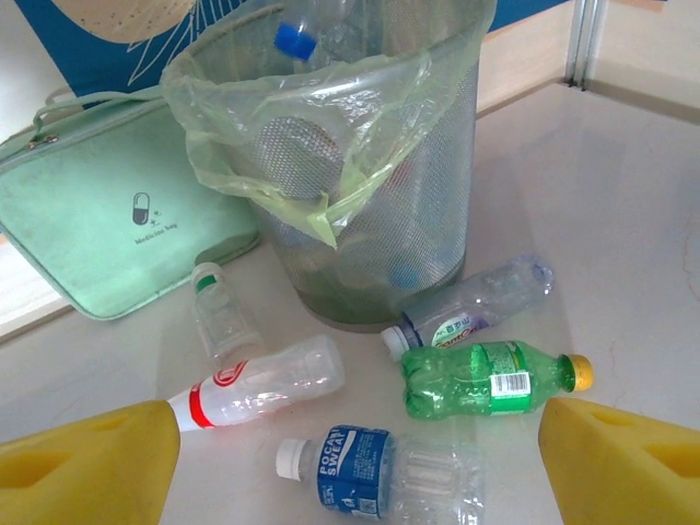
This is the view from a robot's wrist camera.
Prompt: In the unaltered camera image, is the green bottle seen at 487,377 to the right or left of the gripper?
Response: right

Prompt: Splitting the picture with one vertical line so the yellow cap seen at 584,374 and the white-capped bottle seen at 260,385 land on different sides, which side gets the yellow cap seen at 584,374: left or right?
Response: right

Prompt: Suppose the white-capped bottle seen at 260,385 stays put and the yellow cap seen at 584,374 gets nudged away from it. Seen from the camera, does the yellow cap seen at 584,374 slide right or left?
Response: right

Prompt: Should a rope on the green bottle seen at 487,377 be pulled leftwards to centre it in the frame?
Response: yes

